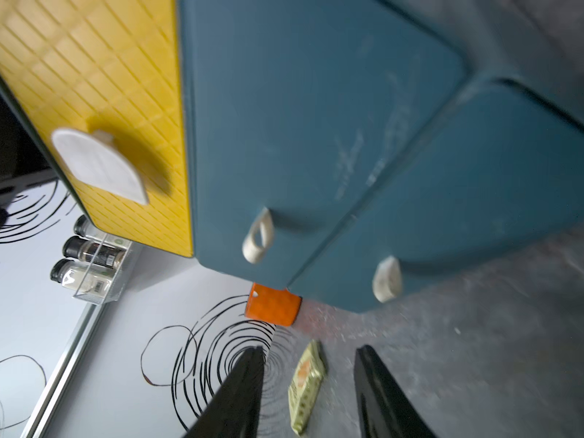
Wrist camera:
* **the spot at pixel (544,139) depth:** 0.064 metres
* **the spot at pixel (489,173)/the spot at pixel (56,108) closer to camera:** the spot at pixel (489,173)
* **the spot at pixel (565,260) camera depth:** 0.087 metres
* **farther target (the spot at pixel (350,165), the spot at pixel (196,361)):** the spot at pixel (196,361)
* **spatial distance the spot at pixel (544,139) to the spot at pixel (565,260):** 0.054 metres
* **camera range to the spot at pixel (547,244):** 0.094 metres
* **the spot at pixel (350,165) / the spot at pixel (489,173) distance:** 0.045 metres
